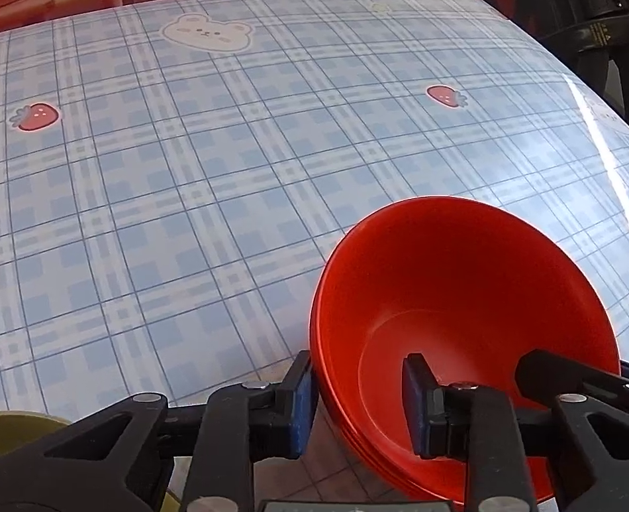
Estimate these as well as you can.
Operator: Find the table. Give the pixel, then the depth in centimetres. If it isn't there, say "NOT_FOUND".
Robot: <103, 169>, 22.2 centimetres
Operator: Do you think the spot at <473, 274> or the spot at <239, 461> is closer to the camera?
Robot: spot at <239, 461>
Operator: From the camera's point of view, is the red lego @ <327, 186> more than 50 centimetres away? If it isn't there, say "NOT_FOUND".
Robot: NOT_FOUND
